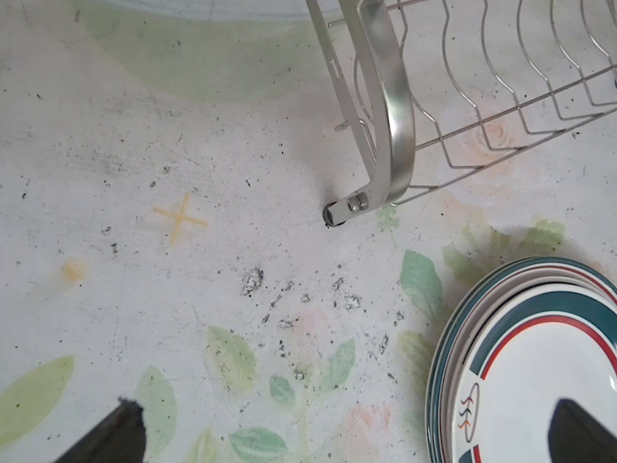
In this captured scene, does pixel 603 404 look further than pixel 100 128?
Yes

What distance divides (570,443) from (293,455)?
22.2cm

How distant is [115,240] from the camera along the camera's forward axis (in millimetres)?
262

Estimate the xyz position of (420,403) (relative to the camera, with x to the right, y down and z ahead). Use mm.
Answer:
(82, 114, 300)

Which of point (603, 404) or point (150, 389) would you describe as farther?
point (603, 404)

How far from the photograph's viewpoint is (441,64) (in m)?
0.31

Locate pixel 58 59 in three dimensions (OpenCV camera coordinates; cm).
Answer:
(-15.0, -9.9, 25.8)

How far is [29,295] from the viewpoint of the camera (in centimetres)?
25.3

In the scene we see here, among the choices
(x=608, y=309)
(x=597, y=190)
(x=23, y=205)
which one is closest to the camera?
(x=23, y=205)

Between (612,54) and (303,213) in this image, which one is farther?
(612,54)

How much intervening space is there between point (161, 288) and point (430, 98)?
229mm

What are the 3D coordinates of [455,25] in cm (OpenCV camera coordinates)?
(12.1, -15.9, 31.6)

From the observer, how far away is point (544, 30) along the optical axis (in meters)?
0.34

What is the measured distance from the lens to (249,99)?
0.28 meters

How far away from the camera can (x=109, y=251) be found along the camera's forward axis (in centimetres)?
26.1

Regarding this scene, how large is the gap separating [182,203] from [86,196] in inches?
2.10

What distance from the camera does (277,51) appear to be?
0.28 meters

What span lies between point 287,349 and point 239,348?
1.21 inches

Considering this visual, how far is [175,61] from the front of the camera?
271 mm

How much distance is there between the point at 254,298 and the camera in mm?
278

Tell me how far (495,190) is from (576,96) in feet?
0.41

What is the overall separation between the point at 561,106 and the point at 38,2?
395mm

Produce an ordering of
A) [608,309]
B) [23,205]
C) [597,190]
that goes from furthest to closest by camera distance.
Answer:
[597,190] > [608,309] > [23,205]
